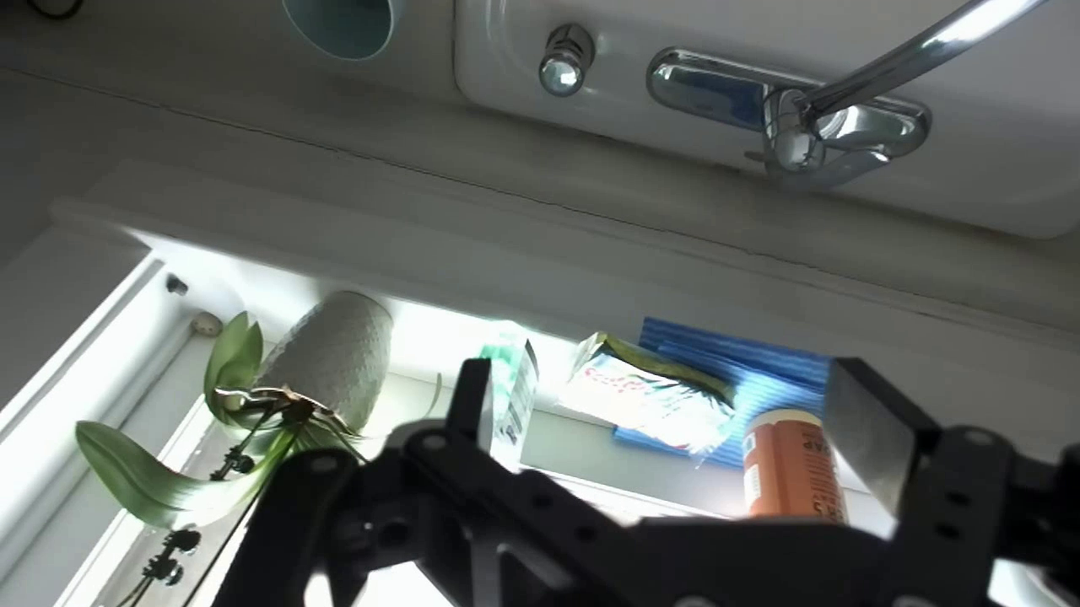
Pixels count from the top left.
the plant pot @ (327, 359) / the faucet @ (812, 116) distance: 41.9 cm.
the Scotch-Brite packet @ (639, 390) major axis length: 12.6 cm.
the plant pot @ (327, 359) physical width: 7.5 cm.
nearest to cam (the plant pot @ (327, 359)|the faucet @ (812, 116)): The plant pot.
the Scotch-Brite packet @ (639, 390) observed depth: 45.8 cm.
